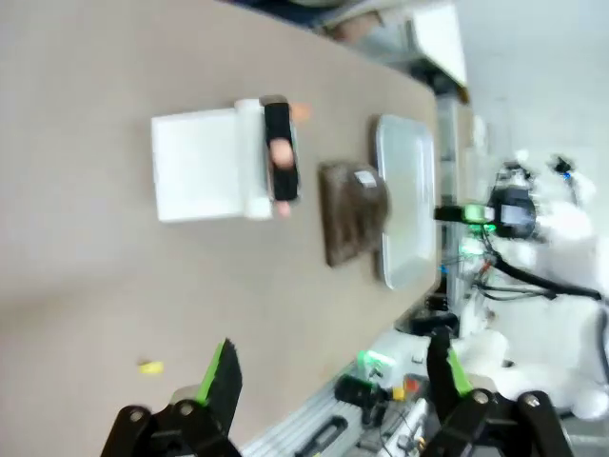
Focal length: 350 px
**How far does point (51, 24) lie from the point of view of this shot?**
Around 21.0 centimetres.

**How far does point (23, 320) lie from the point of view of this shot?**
Around 21.8 centimetres.

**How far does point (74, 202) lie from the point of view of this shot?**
Around 25.6 centimetres.

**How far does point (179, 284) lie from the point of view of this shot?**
Around 34.7 centimetres.

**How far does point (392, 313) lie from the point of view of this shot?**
Around 77.0 centimetres.

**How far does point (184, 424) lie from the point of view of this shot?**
Around 7.9 centimetres.

